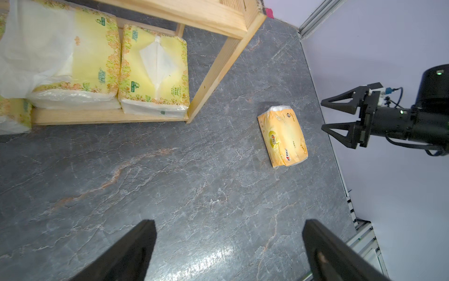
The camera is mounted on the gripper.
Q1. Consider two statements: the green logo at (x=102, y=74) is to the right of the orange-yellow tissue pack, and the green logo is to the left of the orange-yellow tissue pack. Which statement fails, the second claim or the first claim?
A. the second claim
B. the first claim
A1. B

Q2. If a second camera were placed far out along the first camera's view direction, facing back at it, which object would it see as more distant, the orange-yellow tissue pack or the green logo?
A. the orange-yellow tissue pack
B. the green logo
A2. B

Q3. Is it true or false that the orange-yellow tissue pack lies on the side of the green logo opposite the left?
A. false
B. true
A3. B

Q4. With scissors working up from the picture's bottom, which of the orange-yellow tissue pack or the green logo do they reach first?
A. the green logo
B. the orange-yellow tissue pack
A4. B

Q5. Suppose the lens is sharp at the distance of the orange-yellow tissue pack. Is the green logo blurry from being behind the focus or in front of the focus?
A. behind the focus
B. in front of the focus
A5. B

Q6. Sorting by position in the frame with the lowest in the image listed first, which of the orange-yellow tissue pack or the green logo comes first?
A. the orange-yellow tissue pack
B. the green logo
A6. A

